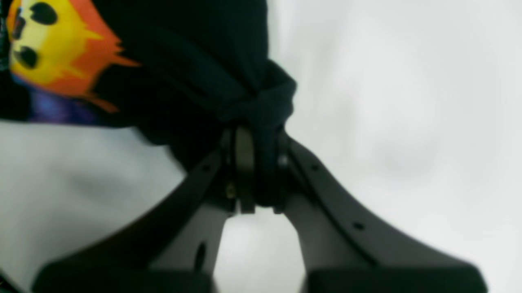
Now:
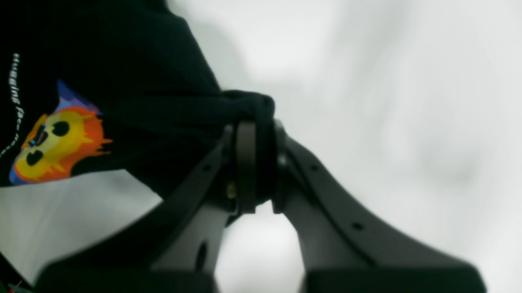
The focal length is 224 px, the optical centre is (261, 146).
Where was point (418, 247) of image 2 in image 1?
on the gripper
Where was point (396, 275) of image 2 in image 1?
on the gripper
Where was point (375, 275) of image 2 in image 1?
on the gripper
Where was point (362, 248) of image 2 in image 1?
on the gripper
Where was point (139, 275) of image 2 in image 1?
on the gripper
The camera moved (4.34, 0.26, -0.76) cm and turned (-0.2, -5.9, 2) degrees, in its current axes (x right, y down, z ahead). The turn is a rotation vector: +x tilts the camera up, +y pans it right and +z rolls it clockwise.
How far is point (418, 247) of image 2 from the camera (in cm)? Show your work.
In image 1: it moves with the camera, so can't triangulate
Depth ≈ 5.1 cm
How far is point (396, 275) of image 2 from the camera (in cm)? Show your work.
In image 1: it moves with the camera, so can't triangulate
Depth ≈ 3.8 cm
